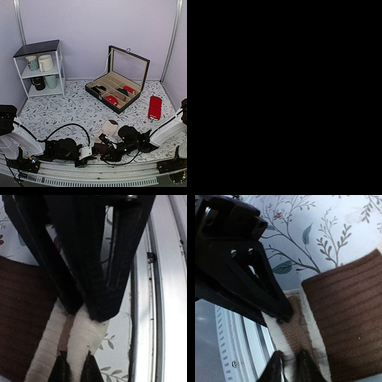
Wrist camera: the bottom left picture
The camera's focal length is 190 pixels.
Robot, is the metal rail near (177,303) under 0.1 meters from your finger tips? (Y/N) Y
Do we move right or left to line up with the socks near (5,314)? left
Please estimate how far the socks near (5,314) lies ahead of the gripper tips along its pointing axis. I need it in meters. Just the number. 0.034
